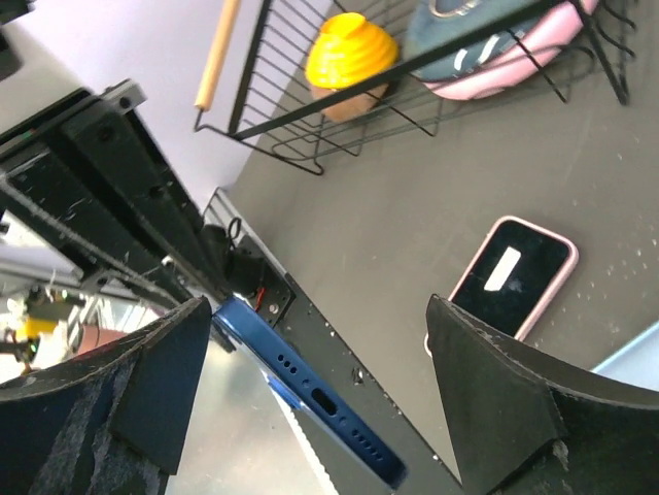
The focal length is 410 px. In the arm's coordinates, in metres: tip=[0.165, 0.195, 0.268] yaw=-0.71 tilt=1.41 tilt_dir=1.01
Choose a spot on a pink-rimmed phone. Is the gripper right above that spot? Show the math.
Pink-rimmed phone: pixel (522, 262)
Going straight down, the gripper lands at: (548, 385)
Offset right in the image ≈ 0.008 m (measured parallel to the ground, though from here the point appears left of the landing spot)
Offset up in the image ≈ 0.100 m
Image right, in the arm's axes = (cos(yaw), sin(yaw)) = (cos(-0.71), sin(-0.71)) = (0.758, -0.652)
Image up, in the arm's axes = (-sin(yaw), cos(yaw)) = (0.652, 0.758)
Move = offset right × image right + offset up × image up = 0.008 × (0.758, -0.652) + 0.100 × (0.652, 0.758) = (0.071, 0.071) m
New position = tip + move = (0.165, 0.195) + (0.071, 0.071) = (0.236, 0.266) m
Length of the move = √(0.071² + 0.071²) = 0.100 m
Lined up (within 0.02 m)? 0.100 ≥ 0.02, so no
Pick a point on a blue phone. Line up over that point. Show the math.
Blue phone: pixel (293, 381)
Going straight down, the gripper lands at: (548, 385)
Offset right in the image ≈ -0.006 m
Offset up in the image ≈ -0.026 m
Image right, in the arm's axes = (cos(yaw), sin(yaw)) = (cos(-0.71), sin(-0.71)) = (0.758, -0.652)
Image up, in the arm's axes = (-sin(yaw), cos(yaw)) = (0.652, 0.758)
Move = offset right × image right + offset up × image up = -0.006 × (0.758, -0.652) + (-0.026) × (0.652, 0.758) = (-0.021, -0.016) m
New position = tip + move = (0.165, 0.195) + (-0.021, -0.016) = (0.144, 0.179) m
Length of the move = √((-0.021)² + (-0.016)²) = 0.026 m
Already lined up (within 0.02 m)? 0.026 ≥ 0.02, so no
